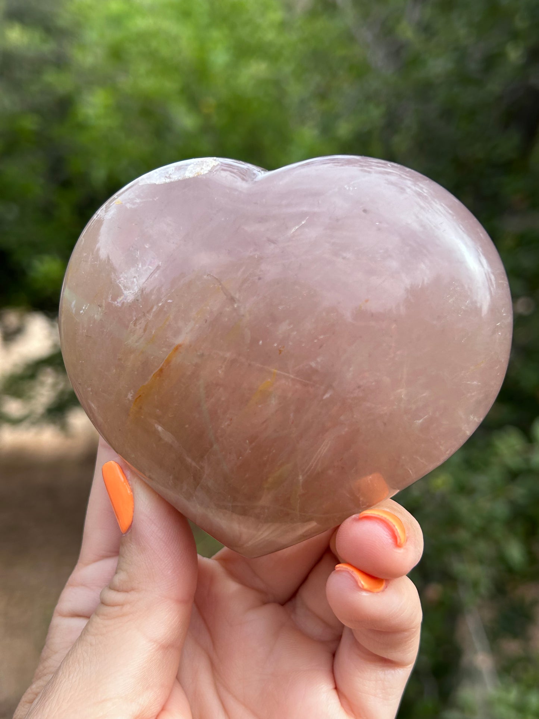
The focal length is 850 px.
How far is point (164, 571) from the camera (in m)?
0.235
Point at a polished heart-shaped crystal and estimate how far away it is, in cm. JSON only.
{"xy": [282, 335], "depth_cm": 20.6}
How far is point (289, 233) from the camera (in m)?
0.211
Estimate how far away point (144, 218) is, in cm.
22.0
